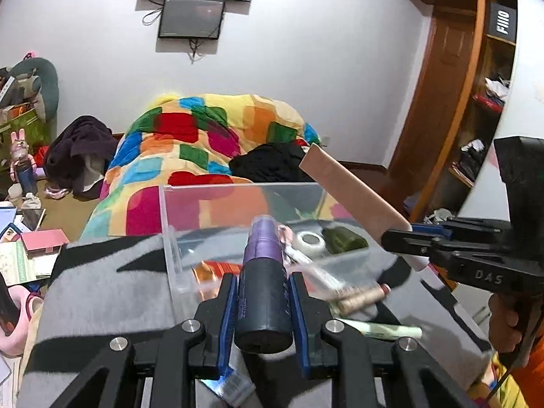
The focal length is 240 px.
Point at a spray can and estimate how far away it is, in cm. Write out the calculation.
Pixel: (264, 280)
Endpoints: (239, 284), (287, 284)
Apparent span = 287 - 239 = 48 px
Physical span ≈ 2.2 cm
Depth = focal length * physical span / apparent span = 240 * 2.2 / 48 = 11.0 cm
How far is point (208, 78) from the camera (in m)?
1.464
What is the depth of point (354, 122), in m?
2.040
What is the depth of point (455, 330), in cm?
23.0
